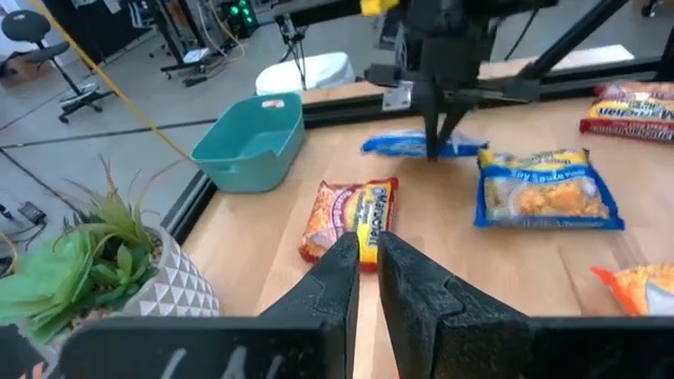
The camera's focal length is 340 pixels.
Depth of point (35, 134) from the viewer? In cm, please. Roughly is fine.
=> 361
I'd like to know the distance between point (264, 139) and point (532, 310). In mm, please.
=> 526
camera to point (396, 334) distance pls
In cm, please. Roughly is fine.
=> 9
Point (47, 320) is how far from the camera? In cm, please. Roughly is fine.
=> 26
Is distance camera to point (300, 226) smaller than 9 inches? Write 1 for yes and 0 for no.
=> 0
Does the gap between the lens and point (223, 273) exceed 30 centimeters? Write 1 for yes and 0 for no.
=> 1
